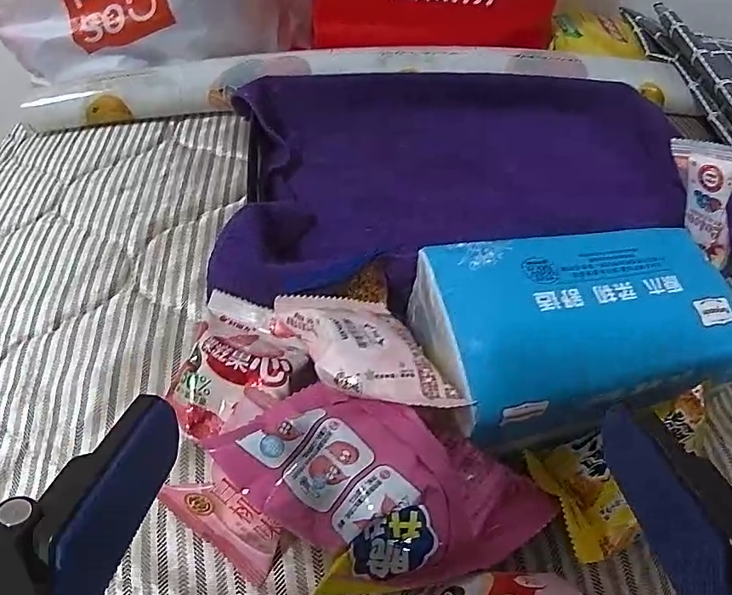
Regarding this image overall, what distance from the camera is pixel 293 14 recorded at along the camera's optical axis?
47.6cm

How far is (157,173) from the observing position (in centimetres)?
34.6

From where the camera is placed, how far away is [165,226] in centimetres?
31.1

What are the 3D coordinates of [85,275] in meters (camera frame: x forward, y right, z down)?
(0.282, -0.169, -0.010)

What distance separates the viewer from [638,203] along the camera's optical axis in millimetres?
336

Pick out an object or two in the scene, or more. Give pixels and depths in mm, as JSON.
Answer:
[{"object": "purple towel", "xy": [453, 164], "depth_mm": 355}, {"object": "blue tissue pack", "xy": [581, 325], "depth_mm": 195}]

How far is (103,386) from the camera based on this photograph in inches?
9.19

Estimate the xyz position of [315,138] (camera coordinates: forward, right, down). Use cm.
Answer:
(36.9, -3.7, -11.5)

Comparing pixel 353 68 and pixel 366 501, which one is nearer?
pixel 366 501

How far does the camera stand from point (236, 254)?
0.807 ft

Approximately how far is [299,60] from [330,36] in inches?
2.76

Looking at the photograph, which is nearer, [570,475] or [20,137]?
[570,475]

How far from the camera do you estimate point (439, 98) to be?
1.282 feet

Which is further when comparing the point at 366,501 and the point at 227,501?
the point at 227,501

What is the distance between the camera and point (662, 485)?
80mm

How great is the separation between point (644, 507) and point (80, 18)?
1.507ft

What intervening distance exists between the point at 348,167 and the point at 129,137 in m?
0.19

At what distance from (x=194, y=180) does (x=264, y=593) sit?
0.27m
